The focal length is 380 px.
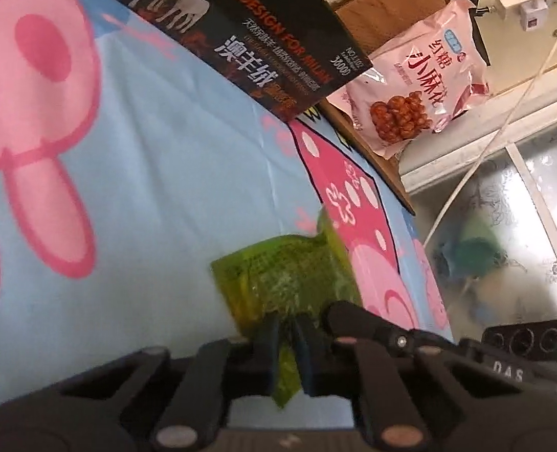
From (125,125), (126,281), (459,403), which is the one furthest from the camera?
(125,125)

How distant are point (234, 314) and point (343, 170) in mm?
258

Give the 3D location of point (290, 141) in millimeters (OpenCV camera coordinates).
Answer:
(9, -65, 287)

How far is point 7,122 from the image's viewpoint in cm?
9.4

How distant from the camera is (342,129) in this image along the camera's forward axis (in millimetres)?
436

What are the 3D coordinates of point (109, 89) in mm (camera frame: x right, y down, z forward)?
(-71, -57, 141)

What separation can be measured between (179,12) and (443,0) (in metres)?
0.41

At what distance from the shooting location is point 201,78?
212mm

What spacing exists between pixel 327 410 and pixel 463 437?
0.442 ft

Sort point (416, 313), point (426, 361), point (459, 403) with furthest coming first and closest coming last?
point (416, 313)
point (426, 361)
point (459, 403)

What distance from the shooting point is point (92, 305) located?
3.87 inches

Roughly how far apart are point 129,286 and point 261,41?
0.586ft

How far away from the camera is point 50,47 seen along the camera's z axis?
11.8cm

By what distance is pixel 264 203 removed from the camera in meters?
0.21

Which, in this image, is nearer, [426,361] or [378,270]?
[426,361]

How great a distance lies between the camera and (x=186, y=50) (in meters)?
0.21

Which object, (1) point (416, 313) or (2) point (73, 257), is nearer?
(2) point (73, 257)

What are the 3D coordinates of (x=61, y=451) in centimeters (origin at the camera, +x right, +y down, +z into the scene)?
(-3.7, 3.8, 4.9)

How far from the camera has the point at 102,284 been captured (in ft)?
0.34

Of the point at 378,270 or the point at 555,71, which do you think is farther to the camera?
the point at 555,71

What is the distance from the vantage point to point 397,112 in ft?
1.58

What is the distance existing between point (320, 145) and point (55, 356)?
12.07 inches

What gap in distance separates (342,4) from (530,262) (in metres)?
0.56
